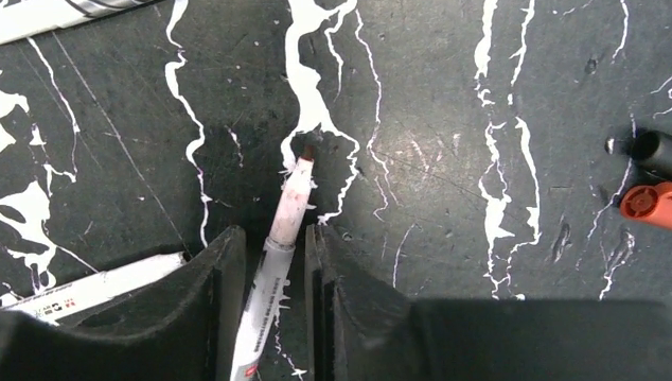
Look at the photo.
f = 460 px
The estimated depth of the spot at <36, 264> from the camera is 0.149 meters.
The estimated depth of the spot at <267, 278> from the camera is 0.156 meters.
The estimated depth of the spot at <65, 333> from the camera is 0.039 meters.
The estimated depth of the spot at <295, 45> from the camera is 0.130 meters.
